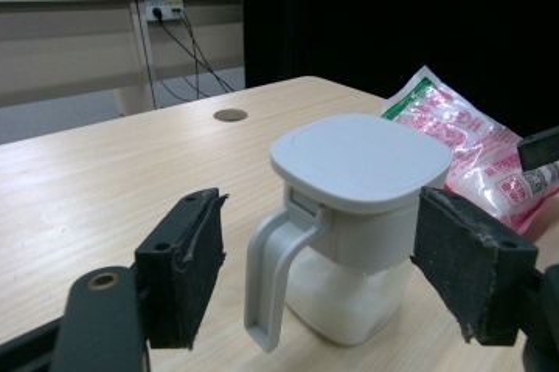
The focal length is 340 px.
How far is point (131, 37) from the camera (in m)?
1.452
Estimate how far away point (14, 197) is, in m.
0.303
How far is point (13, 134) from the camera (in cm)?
176.6
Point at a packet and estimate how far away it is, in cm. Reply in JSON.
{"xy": [510, 191], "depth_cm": 27.8}
